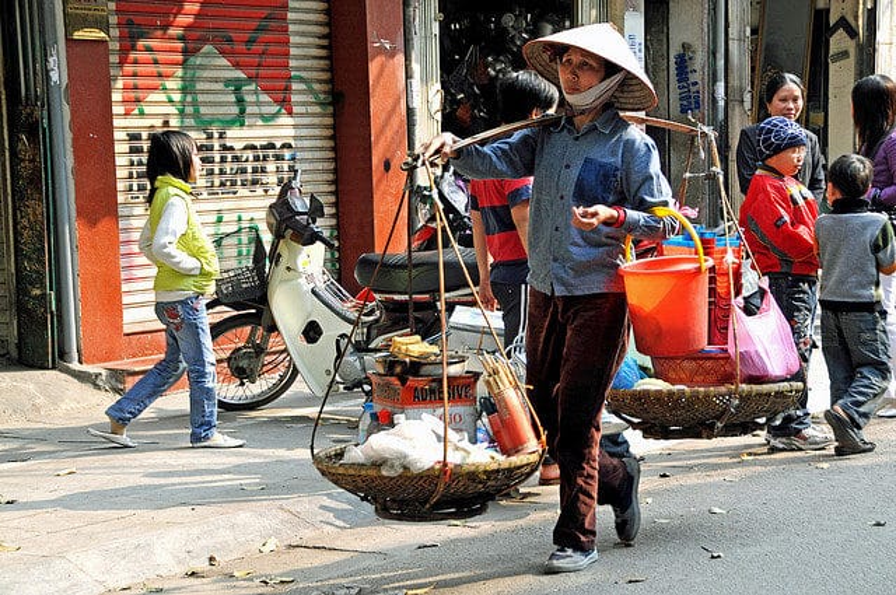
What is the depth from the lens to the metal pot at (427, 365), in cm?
894.9
